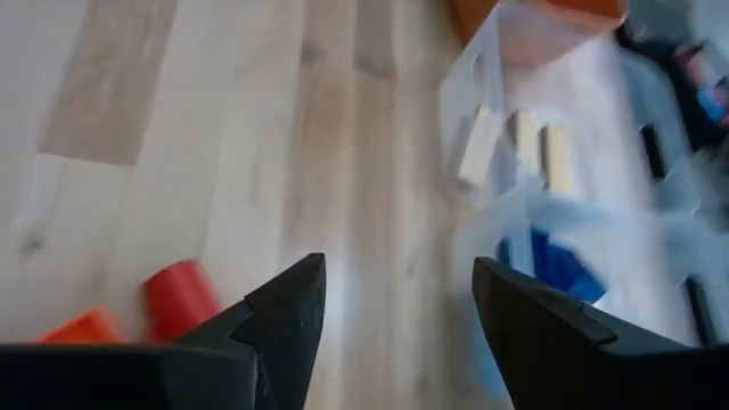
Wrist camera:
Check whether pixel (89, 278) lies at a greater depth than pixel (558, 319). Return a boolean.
true
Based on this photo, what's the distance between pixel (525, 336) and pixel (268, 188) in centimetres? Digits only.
19.5
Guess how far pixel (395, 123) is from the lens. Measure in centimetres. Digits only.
29.8
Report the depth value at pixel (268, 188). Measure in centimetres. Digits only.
24.1
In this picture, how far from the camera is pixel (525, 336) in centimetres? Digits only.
7.7
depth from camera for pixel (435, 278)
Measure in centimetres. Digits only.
26.7
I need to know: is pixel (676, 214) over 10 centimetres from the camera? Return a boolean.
true
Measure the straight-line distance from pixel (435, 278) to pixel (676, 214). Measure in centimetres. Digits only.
19.9
